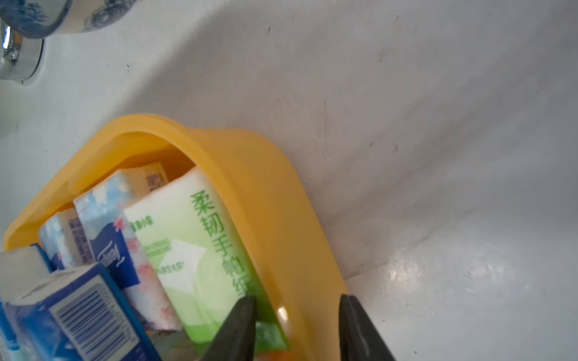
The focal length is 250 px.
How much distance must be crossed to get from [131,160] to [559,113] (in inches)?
6.73

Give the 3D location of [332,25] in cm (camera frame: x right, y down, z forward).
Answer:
(2.0, -6.5, 11.0)

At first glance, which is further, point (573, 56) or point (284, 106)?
point (284, 106)

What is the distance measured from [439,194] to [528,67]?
52mm

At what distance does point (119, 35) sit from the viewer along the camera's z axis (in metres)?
0.176

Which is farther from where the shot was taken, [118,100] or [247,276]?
[118,100]

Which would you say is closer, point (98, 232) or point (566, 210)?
point (566, 210)

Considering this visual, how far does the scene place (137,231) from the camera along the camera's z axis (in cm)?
11.0

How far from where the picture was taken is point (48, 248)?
0.540ft

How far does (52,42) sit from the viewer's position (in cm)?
21.8

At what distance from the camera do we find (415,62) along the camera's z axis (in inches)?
3.89

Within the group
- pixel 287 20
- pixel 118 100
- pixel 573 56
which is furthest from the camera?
pixel 118 100

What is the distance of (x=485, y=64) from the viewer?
0.292 ft

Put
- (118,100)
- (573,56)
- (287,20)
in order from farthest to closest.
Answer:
(118,100) > (287,20) > (573,56)

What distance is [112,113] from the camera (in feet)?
0.658

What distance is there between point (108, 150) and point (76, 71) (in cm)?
16.3

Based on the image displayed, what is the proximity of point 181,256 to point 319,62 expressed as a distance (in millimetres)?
98

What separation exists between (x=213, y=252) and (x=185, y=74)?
11.3cm

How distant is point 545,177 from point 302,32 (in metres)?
0.112

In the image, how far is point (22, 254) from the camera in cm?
16.3

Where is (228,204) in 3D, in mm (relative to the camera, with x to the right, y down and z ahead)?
(-19, 7, 79)

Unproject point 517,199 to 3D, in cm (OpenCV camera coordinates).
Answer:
(8.9, 0.7, 9.5)

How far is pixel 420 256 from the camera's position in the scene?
0.390 feet
